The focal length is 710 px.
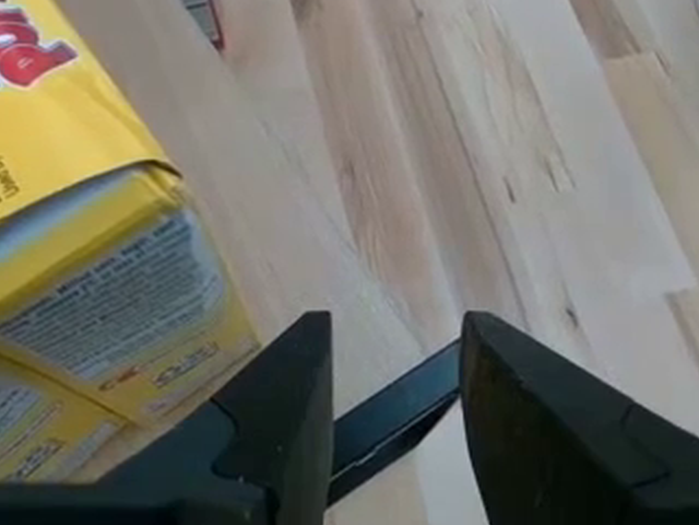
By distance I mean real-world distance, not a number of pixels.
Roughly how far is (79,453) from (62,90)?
0.391 feet

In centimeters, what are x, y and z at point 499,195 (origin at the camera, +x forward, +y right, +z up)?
(40.7, 8.5, 3.8)

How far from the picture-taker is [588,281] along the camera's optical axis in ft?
1.284

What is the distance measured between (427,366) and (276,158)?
93 millimetres

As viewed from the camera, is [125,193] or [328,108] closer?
[125,193]

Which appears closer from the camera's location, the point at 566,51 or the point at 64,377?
the point at 64,377

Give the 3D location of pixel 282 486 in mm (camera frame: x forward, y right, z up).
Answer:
(63, -6, -20)

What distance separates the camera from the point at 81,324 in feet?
0.397

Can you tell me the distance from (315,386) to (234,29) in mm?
401

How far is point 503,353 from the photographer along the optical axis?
9.0 cm

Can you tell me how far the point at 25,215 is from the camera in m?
0.098

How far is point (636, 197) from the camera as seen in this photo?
410 mm

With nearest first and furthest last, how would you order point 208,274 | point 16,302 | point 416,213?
point 16,302 < point 208,274 < point 416,213

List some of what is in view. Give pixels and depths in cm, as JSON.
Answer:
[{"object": "thin black rail", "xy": [394, 414], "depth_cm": 18.0}]

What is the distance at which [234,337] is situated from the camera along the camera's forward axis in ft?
0.626

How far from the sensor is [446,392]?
18.3 centimetres

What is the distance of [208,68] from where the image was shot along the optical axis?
25.0 centimetres

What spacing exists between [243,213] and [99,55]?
8.3cm
